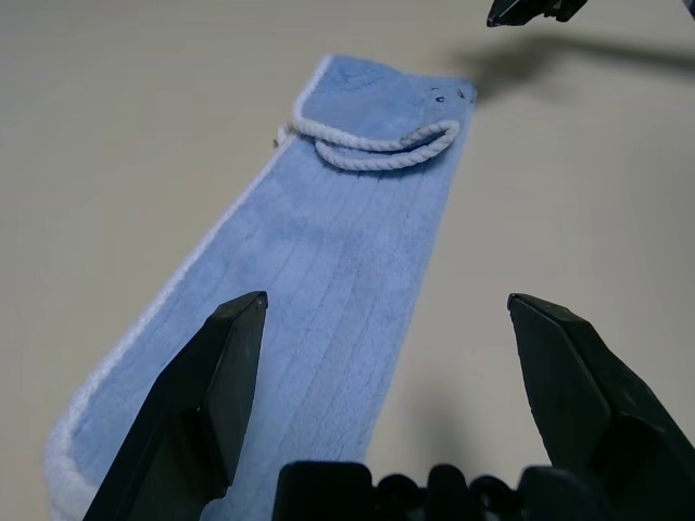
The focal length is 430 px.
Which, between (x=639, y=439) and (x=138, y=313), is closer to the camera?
(x=639, y=439)

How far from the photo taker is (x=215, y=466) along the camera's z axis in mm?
78

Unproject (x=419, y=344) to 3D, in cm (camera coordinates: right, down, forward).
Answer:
(3.5, 3.6, 18.9)

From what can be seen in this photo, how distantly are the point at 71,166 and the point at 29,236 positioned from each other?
0.217ft

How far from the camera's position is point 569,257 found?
8.62 inches

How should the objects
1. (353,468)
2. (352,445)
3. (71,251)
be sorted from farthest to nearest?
(71,251), (352,445), (353,468)

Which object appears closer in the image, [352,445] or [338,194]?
[352,445]

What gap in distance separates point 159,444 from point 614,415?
0.07m

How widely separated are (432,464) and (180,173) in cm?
22.3

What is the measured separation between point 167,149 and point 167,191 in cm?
4.7

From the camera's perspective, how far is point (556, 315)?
3.71 inches

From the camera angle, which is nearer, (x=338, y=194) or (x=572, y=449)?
(x=572, y=449)

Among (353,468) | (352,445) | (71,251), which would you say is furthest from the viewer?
(71,251)

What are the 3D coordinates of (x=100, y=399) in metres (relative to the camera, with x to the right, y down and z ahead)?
(-0.094, 0.053, 0.165)

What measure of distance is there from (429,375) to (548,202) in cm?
13.8

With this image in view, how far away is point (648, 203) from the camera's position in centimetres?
24.3

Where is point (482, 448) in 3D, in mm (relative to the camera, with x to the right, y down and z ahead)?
(53, 70, 159)

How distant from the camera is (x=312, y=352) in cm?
17.6

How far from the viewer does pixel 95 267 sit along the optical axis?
221mm

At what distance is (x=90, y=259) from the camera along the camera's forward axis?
226 millimetres

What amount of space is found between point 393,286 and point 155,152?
196 mm

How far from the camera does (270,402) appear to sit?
0.533 ft

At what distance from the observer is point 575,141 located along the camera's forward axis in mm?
284
